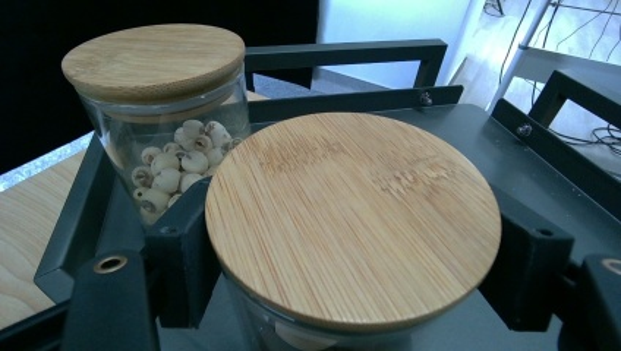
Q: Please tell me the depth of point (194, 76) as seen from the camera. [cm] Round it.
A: Point (194, 76) appears at a camera distance of 10 centimeters.
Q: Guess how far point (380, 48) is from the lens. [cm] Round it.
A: From the lens, point (380, 48) is about 21 centimeters away.
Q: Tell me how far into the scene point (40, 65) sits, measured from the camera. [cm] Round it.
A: Point (40, 65) sits 87 centimeters from the camera.
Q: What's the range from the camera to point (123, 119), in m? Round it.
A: The estimated depth of point (123, 119) from the camera is 0.10 meters.
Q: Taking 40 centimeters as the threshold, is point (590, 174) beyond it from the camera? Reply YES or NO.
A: NO
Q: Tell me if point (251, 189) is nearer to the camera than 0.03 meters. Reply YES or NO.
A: NO
